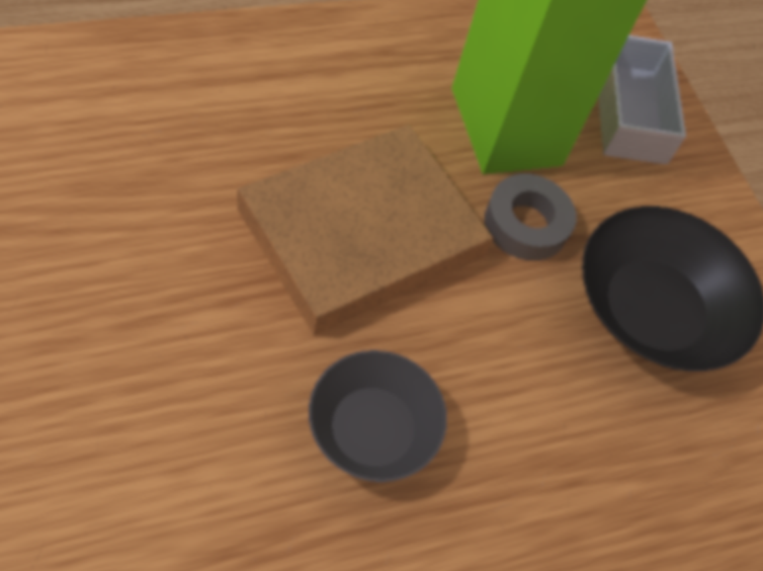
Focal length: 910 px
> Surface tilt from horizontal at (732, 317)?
~42 degrees.
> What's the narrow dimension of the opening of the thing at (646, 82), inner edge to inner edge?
~1.8 inches.
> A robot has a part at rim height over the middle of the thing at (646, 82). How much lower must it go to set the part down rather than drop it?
~1.3 inches.
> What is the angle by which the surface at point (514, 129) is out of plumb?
~0 degrees.
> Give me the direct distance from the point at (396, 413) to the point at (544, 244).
~6.4 inches.
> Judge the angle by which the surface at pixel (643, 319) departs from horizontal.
~0 degrees.
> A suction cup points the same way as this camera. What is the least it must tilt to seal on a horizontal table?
~31 degrees.
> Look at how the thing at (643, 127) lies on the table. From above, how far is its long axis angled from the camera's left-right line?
~86 degrees.
